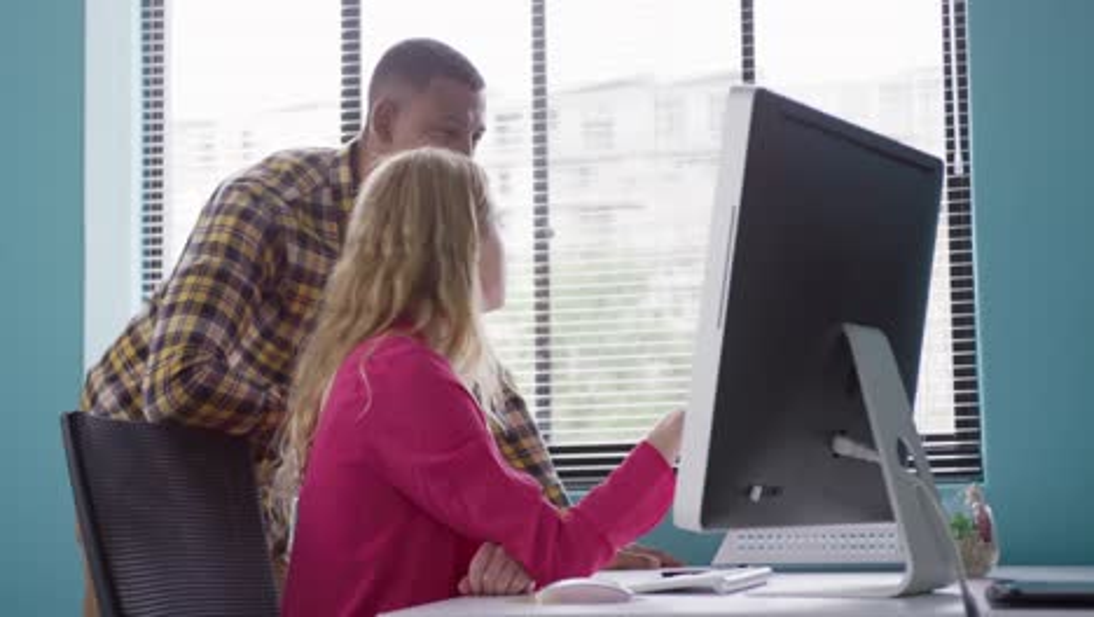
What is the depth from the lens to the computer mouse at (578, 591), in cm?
257.2
